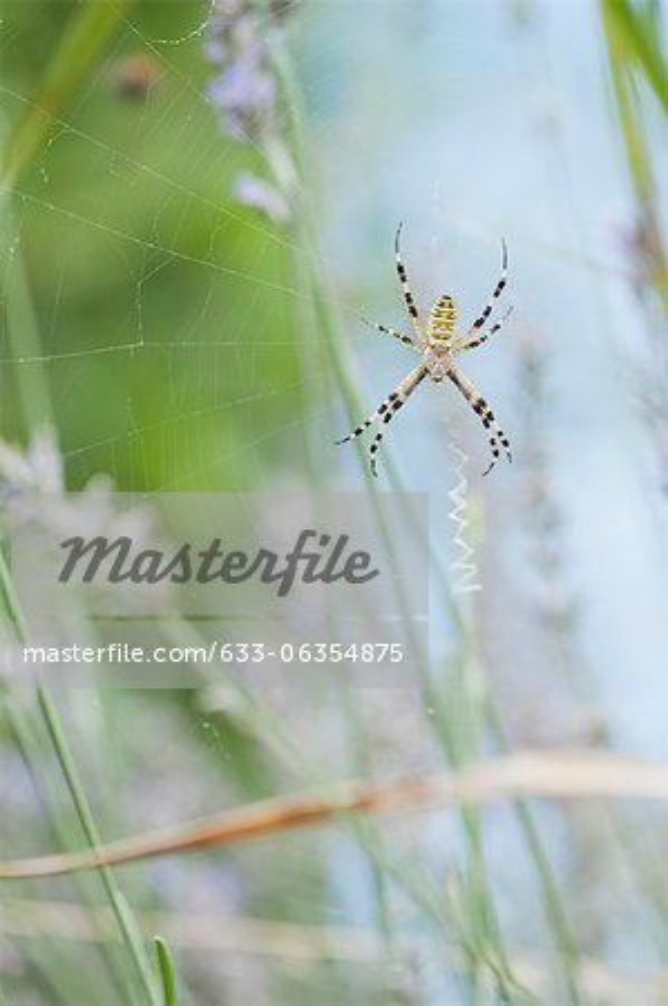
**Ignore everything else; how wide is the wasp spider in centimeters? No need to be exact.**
roughly 2 centimetres

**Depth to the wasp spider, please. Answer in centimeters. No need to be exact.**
It's 43 centimetres away.

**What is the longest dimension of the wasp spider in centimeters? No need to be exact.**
My estimate is 4 centimetres.

